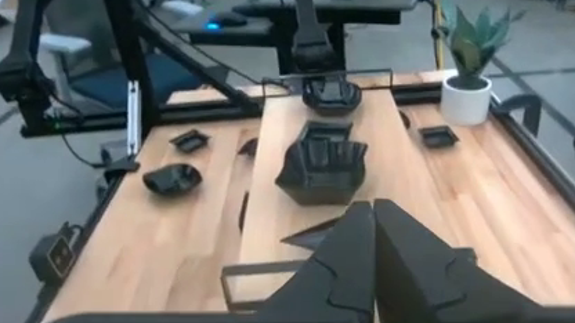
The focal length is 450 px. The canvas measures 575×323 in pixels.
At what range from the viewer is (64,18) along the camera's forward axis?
76.98 inches

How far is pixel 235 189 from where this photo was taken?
2.500ft

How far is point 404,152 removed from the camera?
53.6 cm

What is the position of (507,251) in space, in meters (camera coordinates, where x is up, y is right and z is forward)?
(-0.121, 0.294, 0.574)

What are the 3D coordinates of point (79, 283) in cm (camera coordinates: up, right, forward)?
(-16.1, -27.3, 62.5)

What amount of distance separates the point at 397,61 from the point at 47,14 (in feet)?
7.13

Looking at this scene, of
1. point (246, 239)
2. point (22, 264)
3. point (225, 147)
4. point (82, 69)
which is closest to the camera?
point (246, 239)

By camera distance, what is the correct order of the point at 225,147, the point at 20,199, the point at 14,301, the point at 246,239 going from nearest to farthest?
the point at 246,239 → the point at 225,147 → the point at 14,301 → the point at 20,199

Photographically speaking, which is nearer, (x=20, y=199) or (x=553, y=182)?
(x=553, y=182)

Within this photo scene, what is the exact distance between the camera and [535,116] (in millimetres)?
866

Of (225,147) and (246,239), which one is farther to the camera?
(225,147)

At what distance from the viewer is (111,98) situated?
182.4 cm

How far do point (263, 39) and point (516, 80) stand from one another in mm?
2306

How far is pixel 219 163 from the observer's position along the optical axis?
33.07 inches

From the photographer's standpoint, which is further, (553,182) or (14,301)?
(14,301)

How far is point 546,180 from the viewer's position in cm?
68.8

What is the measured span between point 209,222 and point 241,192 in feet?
0.27

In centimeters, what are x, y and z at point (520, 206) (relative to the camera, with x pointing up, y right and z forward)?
(-6.8, 35.1, 64.6)

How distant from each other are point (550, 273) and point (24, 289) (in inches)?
72.29

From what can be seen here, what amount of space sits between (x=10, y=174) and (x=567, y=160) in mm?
2882

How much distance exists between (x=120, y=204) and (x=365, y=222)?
0.74 meters

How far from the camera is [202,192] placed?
76.5 centimetres

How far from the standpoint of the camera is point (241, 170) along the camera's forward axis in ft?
2.65
